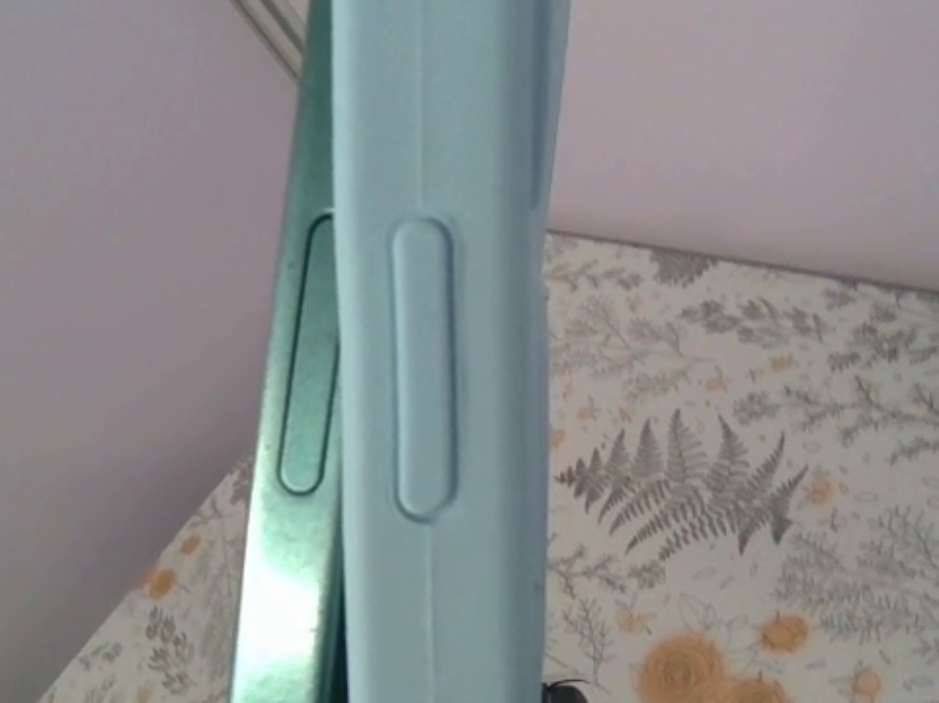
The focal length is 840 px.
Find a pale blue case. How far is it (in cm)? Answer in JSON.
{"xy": [446, 32], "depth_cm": 4.8}
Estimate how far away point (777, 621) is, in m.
0.413
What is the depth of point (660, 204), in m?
0.592
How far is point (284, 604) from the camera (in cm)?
6.0
